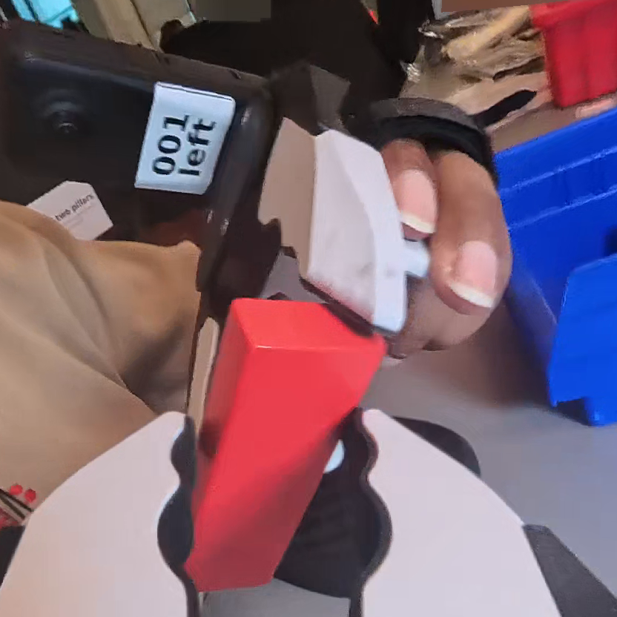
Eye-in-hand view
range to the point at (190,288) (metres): 0.461
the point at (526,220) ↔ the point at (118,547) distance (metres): 0.448
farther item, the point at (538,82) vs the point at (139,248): point at (538,82)
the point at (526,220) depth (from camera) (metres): 0.478
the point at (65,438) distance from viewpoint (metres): 0.299
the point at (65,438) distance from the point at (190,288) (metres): 0.184
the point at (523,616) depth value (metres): 0.072
